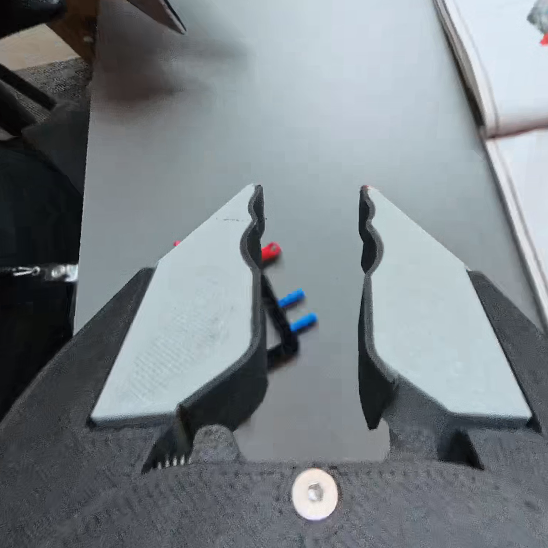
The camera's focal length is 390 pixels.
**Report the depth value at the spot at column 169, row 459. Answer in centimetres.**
6.9

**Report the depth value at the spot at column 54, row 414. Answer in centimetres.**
7.0

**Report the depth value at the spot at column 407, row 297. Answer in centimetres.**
8.5

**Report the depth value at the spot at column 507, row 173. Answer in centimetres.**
21.2

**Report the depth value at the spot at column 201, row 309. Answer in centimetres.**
8.6

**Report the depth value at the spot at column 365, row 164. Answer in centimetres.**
24.0

